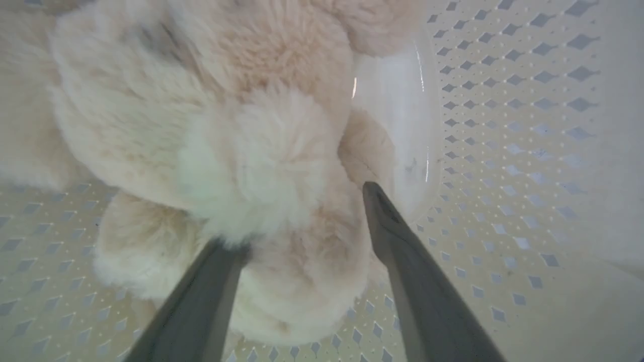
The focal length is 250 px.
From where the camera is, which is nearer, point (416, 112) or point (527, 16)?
point (527, 16)

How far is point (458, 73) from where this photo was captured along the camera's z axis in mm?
153

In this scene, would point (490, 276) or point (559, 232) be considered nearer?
point (559, 232)

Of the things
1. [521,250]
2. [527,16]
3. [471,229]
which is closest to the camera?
[527,16]

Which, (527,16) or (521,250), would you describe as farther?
(521,250)

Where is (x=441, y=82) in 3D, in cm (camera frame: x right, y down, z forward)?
(8.4, -6.4, 16.7)

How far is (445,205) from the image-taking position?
7.42 inches

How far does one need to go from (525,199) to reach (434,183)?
6.9cm

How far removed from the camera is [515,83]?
0.397 feet

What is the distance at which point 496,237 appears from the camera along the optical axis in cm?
14.7

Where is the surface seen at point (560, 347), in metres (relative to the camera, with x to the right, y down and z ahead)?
(0.109, 0.078, 0.103)

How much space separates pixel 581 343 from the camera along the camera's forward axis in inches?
3.84

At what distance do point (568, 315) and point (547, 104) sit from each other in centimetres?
9.7

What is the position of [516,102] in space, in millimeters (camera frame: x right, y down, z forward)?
(103, -37, 125)

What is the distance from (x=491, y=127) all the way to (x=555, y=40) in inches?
2.16

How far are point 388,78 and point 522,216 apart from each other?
0.12m

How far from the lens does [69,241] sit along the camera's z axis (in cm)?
14.4

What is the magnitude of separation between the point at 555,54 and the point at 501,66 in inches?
1.04

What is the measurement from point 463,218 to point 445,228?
0.057 feet

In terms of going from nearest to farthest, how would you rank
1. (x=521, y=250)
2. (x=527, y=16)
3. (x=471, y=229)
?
(x=527, y=16)
(x=521, y=250)
(x=471, y=229)

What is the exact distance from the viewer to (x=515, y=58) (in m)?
0.12

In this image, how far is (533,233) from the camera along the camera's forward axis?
0.13 m

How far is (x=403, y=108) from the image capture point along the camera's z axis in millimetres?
192
